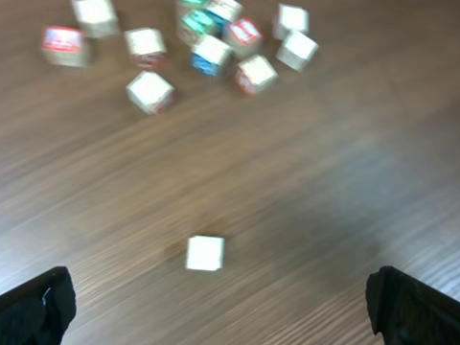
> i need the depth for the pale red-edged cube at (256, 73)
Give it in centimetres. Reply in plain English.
The camera is separated from the pale red-edged cube at (256, 73) by 36.3 cm.
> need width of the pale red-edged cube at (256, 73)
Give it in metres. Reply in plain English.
The width across the pale red-edged cube at (256, 73) works out to 0.044 m.
